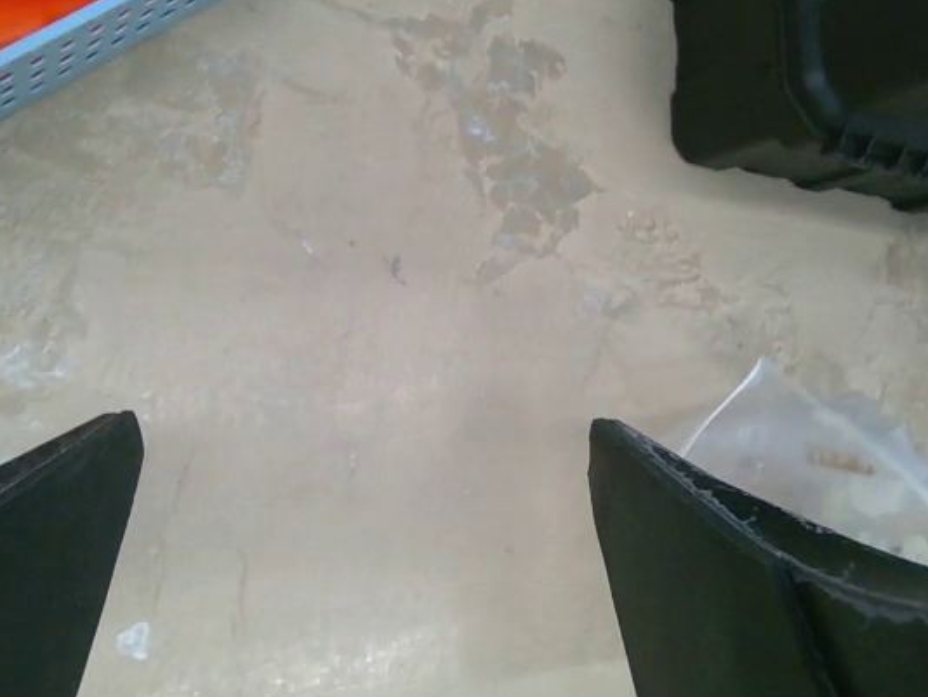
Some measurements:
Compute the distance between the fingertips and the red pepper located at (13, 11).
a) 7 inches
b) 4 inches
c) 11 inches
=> c
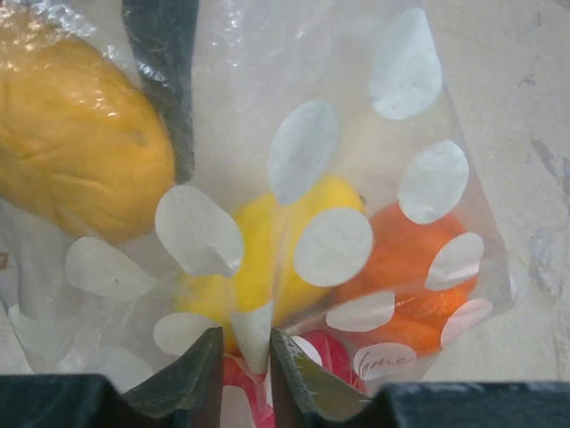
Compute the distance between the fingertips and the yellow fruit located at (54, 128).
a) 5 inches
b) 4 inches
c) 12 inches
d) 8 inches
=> b
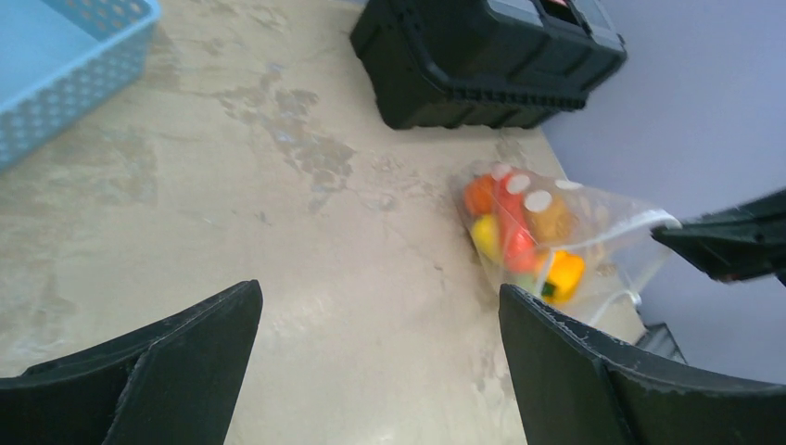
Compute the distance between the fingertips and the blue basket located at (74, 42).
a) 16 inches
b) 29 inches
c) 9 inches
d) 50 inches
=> a
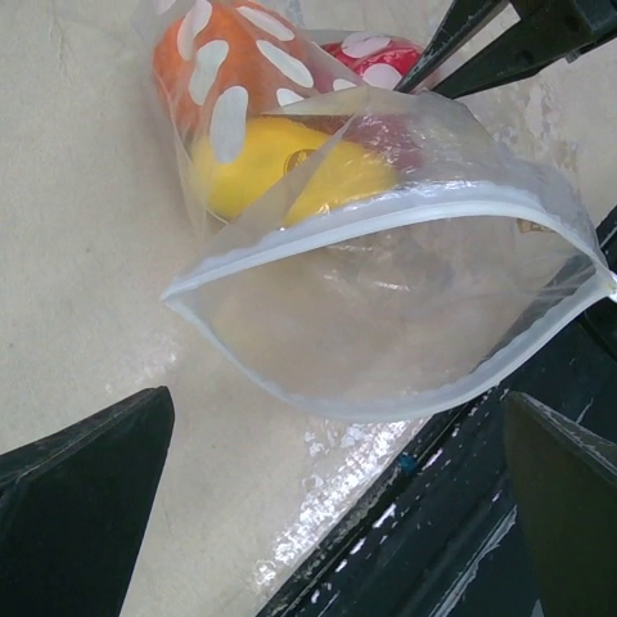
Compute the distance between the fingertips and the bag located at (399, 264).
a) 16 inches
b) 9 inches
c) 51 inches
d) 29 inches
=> b
